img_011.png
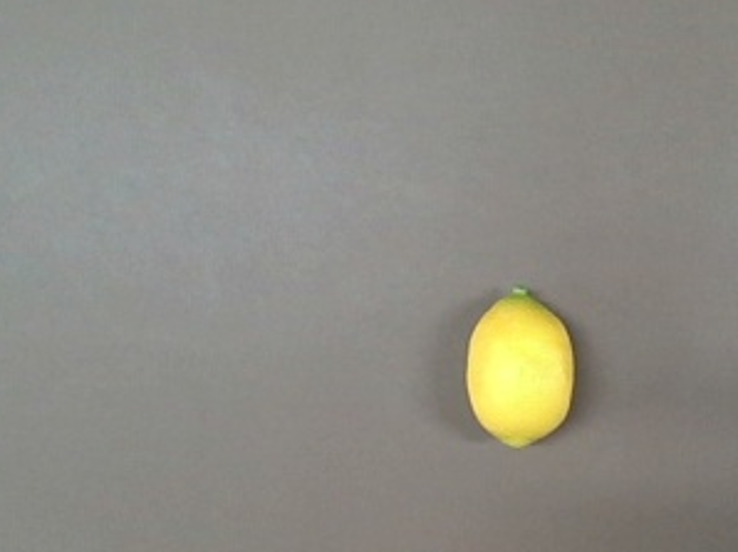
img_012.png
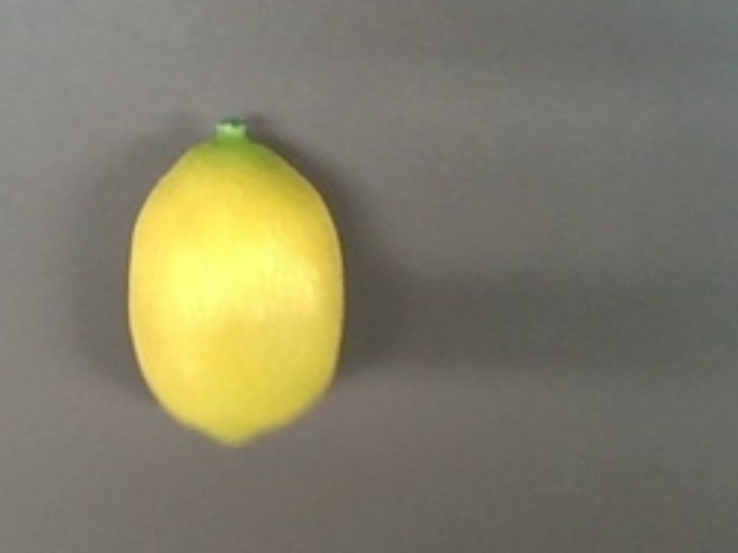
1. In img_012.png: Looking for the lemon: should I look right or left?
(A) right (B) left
(B) left
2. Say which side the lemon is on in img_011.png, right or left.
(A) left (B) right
(B) right
